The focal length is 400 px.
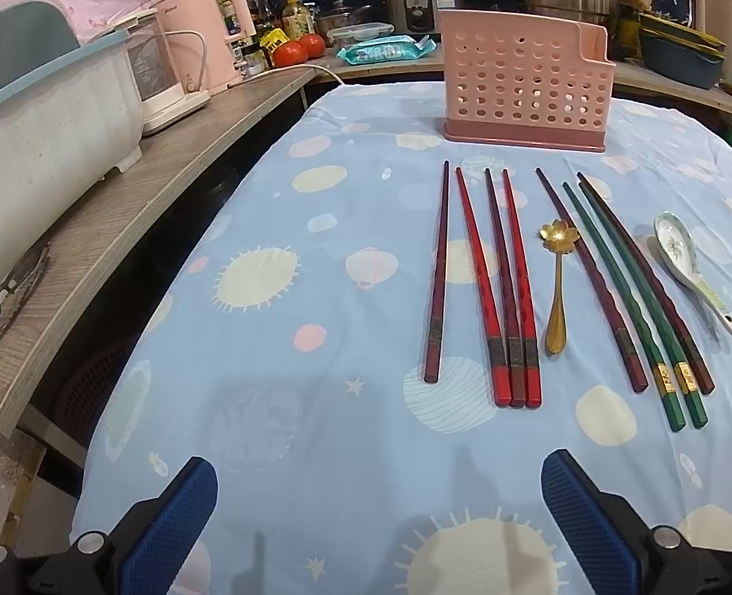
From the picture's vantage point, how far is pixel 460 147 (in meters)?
0.383

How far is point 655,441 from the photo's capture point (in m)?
0.148

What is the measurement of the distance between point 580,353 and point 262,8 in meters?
1.291

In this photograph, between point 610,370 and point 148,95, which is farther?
point 148,95

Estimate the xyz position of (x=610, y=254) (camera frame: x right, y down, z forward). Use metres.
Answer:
(0.170, -0.034, 0.241)

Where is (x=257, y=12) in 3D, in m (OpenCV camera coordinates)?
(-0.337, -0.899, 0.978)

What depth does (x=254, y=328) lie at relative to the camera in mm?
243

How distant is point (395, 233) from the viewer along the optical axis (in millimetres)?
290

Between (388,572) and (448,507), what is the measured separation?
3.8 cm

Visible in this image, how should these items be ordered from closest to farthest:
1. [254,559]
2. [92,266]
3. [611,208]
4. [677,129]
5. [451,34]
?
1. [254,559]
2. [92,266]
3. [611,208]
4. [451,34]
5. [677,129]

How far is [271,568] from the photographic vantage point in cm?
13.9

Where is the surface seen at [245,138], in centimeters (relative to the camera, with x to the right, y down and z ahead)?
(-17.4, -23.4, 53.0)

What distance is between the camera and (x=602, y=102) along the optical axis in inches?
13.20

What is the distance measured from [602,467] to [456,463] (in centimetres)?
7.0

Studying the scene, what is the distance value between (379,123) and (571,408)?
0.397 meters

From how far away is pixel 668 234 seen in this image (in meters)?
0.243

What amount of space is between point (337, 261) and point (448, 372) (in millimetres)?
117

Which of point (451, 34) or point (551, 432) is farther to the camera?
point (451, 34)

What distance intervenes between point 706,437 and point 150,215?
43.5 cm

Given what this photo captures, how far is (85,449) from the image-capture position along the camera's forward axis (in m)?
0.275

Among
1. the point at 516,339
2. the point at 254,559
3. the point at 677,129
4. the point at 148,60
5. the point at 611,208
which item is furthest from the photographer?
the point at 148,60

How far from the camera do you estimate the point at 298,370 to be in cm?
21.5

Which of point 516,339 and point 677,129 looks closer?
point 516,339
